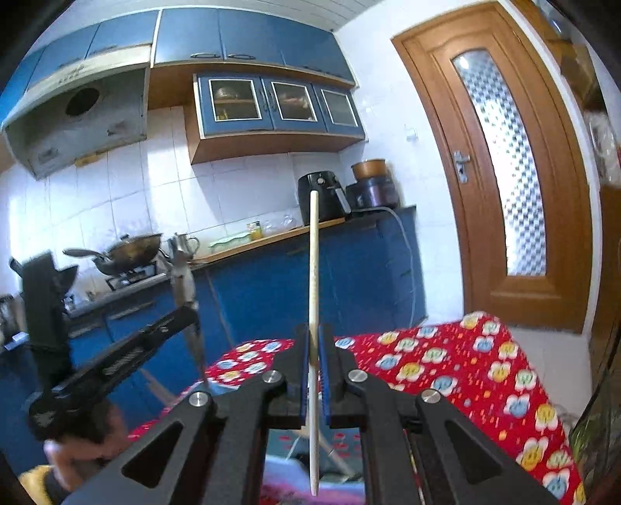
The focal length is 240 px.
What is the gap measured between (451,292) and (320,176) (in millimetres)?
1073

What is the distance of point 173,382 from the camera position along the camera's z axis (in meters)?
0.623

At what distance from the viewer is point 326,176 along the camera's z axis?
1.212 meters

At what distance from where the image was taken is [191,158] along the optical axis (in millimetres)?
1030

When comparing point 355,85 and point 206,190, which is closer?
point 206,190

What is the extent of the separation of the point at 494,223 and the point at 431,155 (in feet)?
1.760

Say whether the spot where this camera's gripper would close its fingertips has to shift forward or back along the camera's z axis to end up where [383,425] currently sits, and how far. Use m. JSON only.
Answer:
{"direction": "back", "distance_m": 0.074}

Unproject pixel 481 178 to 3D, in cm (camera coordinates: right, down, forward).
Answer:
(91.4, -48.8, 96.6)

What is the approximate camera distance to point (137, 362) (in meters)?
0.104

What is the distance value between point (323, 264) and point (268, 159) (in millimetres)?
827

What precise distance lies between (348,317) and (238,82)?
130.8 cm

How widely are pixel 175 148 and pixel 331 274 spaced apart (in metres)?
1.070

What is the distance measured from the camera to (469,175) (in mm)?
1020

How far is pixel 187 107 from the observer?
940 millimetres

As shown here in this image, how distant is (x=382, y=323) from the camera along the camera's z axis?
1.223m

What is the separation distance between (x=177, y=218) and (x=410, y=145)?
140.0 cm

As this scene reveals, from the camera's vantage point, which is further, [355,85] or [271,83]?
[355,85]

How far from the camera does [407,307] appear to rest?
4.497 ft

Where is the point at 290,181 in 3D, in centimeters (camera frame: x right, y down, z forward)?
(-13.5, -56.4, 144.5)

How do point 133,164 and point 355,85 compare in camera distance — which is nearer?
point 133,164

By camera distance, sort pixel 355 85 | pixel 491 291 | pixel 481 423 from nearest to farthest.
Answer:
pixel 481 423 → pixel 491 291 → pixel 355 85

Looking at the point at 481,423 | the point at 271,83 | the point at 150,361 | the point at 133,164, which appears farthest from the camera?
the point at 271,83

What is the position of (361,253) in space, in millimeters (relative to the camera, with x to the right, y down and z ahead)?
(237, -80, 1107)

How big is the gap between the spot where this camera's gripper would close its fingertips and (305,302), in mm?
797

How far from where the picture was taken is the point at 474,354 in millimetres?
281

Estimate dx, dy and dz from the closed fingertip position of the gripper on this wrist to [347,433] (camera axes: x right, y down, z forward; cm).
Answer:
(3.1, 10.7, 4.4)

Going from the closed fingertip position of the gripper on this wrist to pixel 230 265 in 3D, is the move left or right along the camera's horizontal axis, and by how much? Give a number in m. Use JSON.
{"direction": "left", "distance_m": 0.264}
